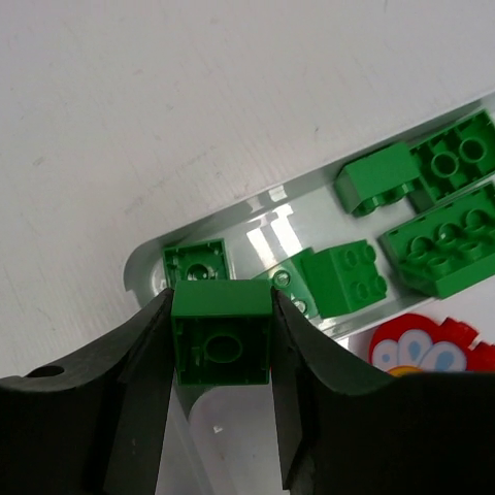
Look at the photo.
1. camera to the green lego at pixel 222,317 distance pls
5.0 inches or so.
